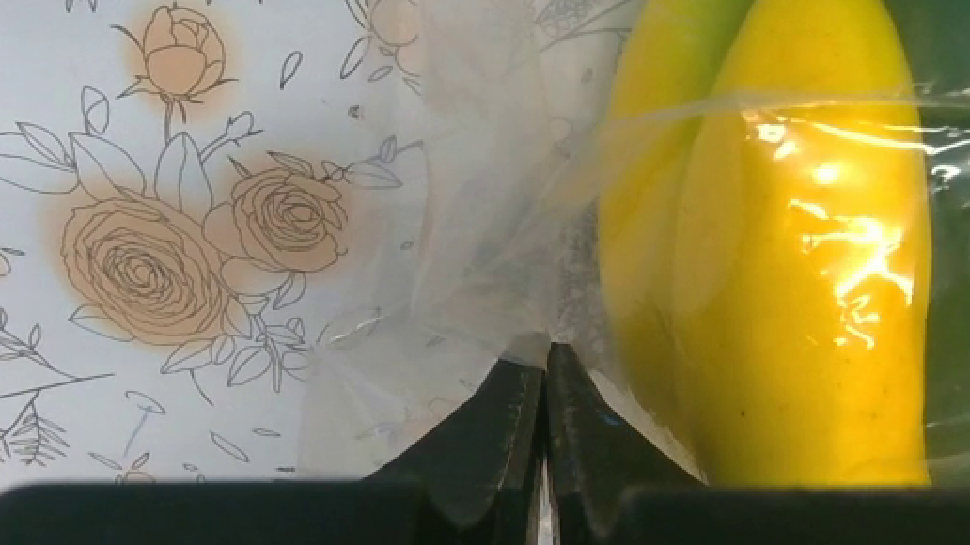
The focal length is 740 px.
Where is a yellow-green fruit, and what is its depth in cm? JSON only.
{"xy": [801, 258], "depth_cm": 10.0}
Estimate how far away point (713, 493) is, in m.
0.03
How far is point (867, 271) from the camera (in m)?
0.10
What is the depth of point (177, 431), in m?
0.20
